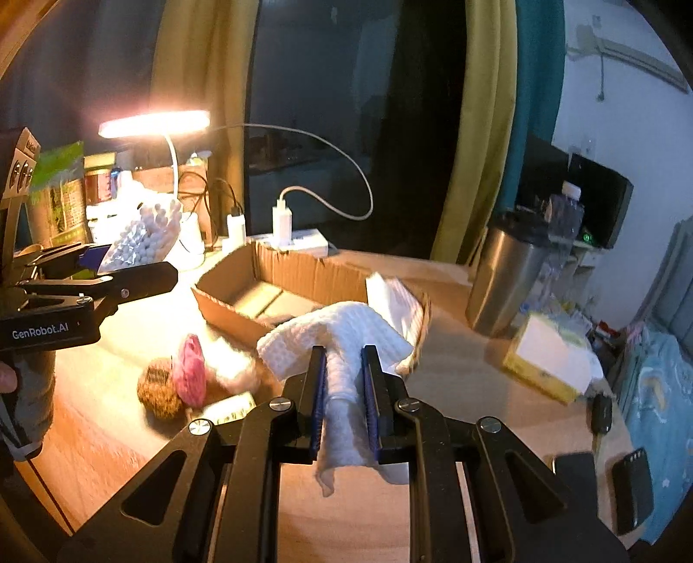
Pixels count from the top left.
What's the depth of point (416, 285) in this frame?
Maybe 43.3 cm.
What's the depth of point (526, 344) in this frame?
Maybe 25.7 cm.
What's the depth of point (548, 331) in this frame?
Maybe 25.4 cm.
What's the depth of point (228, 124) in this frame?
Maybe 44.1 cm.
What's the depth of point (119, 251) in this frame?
Maybe 11.4 cm.
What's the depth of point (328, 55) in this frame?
Maybe 60.2 cm.
